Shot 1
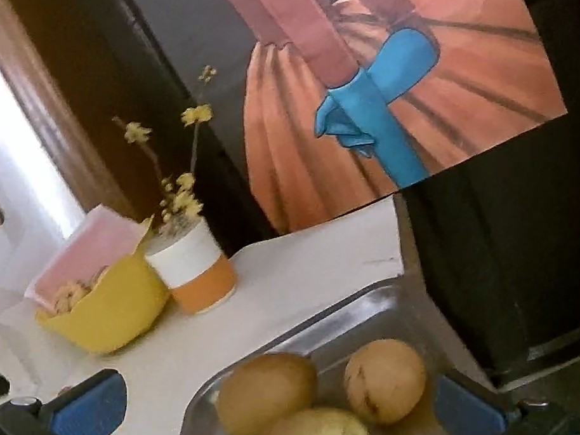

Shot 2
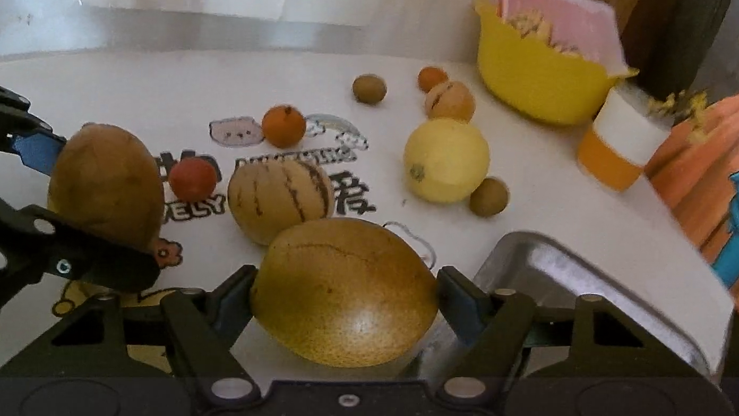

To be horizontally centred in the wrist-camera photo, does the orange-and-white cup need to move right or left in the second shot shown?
left
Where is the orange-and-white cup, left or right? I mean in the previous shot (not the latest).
left
